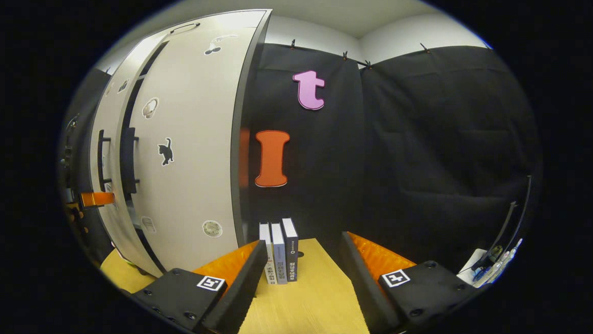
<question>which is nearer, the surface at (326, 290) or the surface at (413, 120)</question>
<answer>The surface at (326, 290).</answer>
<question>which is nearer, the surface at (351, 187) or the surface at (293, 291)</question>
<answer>The surface at (293, 291).</answer>
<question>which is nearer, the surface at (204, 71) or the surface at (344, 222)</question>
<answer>The surface at (204, 71).</answer>
